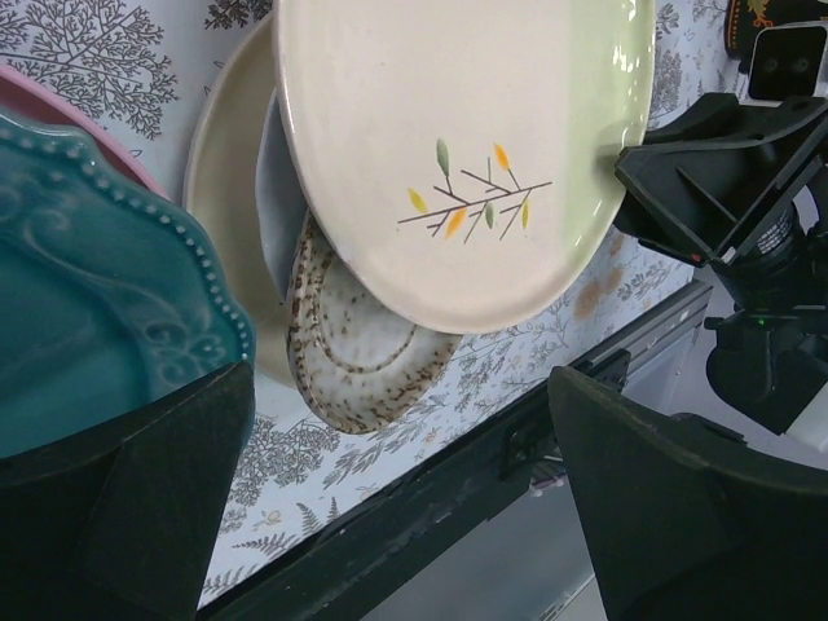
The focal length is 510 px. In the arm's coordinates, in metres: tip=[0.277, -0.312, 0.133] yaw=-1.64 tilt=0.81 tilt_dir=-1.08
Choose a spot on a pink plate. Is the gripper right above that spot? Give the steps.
Pink plate: pixel (23, 96)
Where the gripper would land: (302, 312)
Error right in the image ~ -0.062 m
Error up in the image ~ 0.075 m
Image right, in the arm's axes = (cos(yaw), sin(yaw)) = (cos(-1.64), sin(-1.64)) = (-0.069, -0.998)
Image up, in the arm's axes = (-sin(yaw), cos(yaw)) = (0.998, -0.069)
Move = error right * image right + error up * image up = -0.062 * (-0.069, -0.998) + 0.075 * (0.998, -0.069) = (0.079, 0.057) m
New position = tip + move = (0.277, -0.312) + (0.079, 0.057) = (0.356, -0.255) m
Distance to move = sqrt(0.079**2 + 0.057**2) = 0.097 m
Lined up (within 0.02 m)? 0.097 >= 0.02, so no
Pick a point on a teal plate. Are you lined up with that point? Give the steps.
Teal plate: pixel (119, 311)
Where the gripper would land: (302, 312)
Error right in the image ~ -0.056 m
Error up in the image ~ 0.015 m
Image right, in the arm's axes = (cos(yaw), sin(yaw)) = (cos(-1.64), sin(-1.64)) = (-0.069, -0.998)
Image up, in the arm's axes = (-sin(yaw), cos(yaw)) = (0.998, -0.069)
Move = error right * image right + error up * image up = -0.056 * (-0.069, -0.998) + 0.015 * (0.998, -0.069) = (0.019, 0.055) m
New position = tip + move = (0.277, -0.312) + (0.019, 0.055) = (0.296, -0.257) m
Distance to move = sqrt(0.019**2 + 0.055**2) = 0.058 m
Lined up (within 0.02 m)? 0.058 >= 0.02, so no
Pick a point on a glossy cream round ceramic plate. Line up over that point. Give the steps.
Glossy cream round ceramic plate: pixel (458, 130)
Where the gripper would land: (302, 312)
Error right in the image ~ 0.069 m
Error up in the image ~ 0.058 m
Image right, in the arm's axes = (cos(yaw), sin(yaw)) = (cos(-1.64), sin(-1.64)) = (-0.069, -0.998)
Image up, in the arm's axes = (-sin(yaw), cos(yaw)) = (0.998, -0.069)
Move = error right * image right + error up * image up = 0.069 * (-0.069, -0.998) + 0.058 * (0.998, -0.069) = (0.053, -0.073) m
New position = tip + move = (0.277, -0.312) + (0.053, -0.073) = (0.330, -0.385) m
Distance to move = sqrt(0.053**2 + (-0.073)**2) = 0.090 m
Lined up before the move (within 0.02 m)? 0.090 >= 0.02, so no
